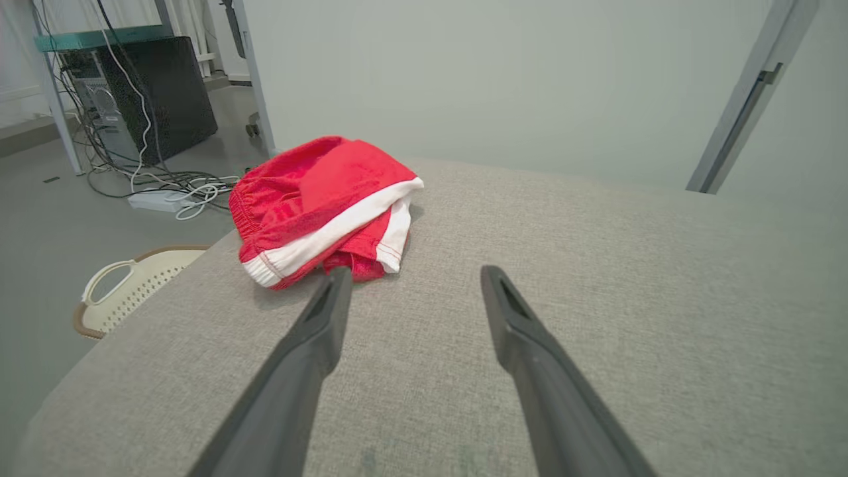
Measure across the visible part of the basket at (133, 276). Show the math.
Physical size ~ 22.7 cm
Edge pixels: (73, 327), (169, 246)
Apparent size = sqrt((169 - 73)**2 + (327 - 246)**2) = 126 px
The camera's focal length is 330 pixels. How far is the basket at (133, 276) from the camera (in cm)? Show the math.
Depth = focal length * physical size / apparent size = 330 * 22.7 / 126 = 59.5 cm
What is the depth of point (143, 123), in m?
1.307
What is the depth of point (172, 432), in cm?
16.8
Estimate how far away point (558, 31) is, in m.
0.553
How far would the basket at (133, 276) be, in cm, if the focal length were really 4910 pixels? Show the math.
Depth = focal length * physical size / apparent size = 4910 * 22.7 / 126 = 884.6 cm
